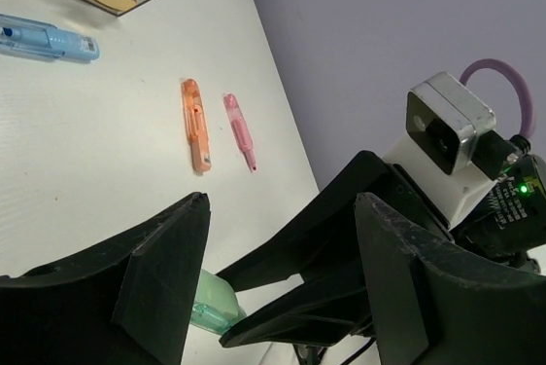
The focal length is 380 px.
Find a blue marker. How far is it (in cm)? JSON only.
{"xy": [5, 32], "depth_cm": 26.9}
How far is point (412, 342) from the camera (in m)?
0.08
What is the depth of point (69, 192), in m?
0.29
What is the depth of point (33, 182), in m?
0.27
